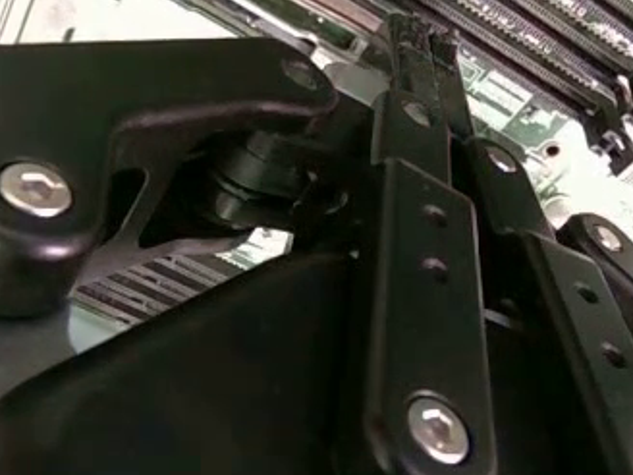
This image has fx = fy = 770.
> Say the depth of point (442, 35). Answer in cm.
roughly 15.3 cm
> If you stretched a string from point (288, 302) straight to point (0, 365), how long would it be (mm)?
roughly 29 mm
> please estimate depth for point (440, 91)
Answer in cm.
roughly 14.3 cm
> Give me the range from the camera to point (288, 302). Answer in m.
roughly 0.084 m
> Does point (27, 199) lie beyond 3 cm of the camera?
yes
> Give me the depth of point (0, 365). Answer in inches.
roughly 2.9 in
